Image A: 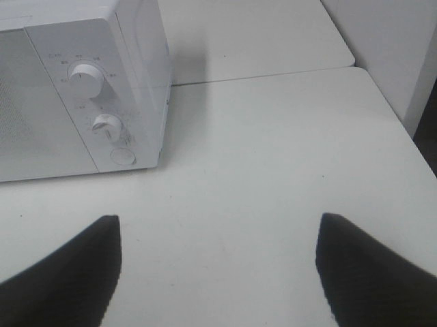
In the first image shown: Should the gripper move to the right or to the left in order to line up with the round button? Left.
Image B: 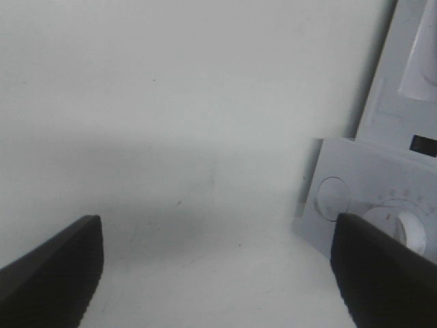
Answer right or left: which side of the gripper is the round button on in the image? Right.
